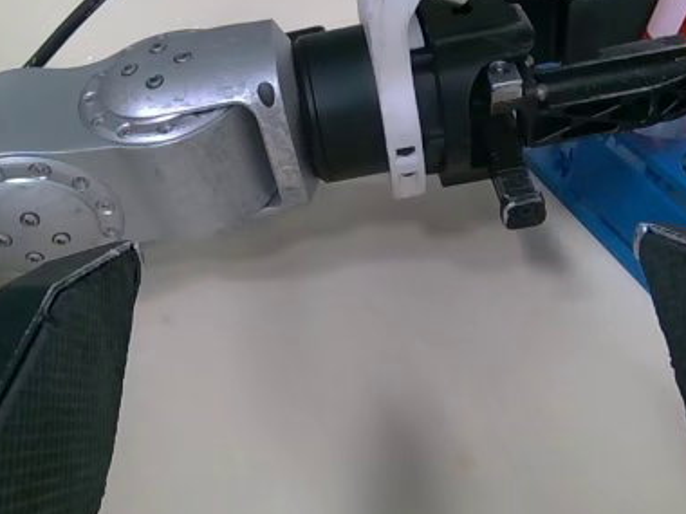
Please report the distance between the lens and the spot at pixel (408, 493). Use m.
0.188m

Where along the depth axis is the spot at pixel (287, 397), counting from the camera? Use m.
0.212m

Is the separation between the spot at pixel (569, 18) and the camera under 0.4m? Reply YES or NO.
YES

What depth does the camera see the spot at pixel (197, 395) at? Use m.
0.212m

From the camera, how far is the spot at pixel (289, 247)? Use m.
0.257m

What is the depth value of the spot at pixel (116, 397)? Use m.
0.088m

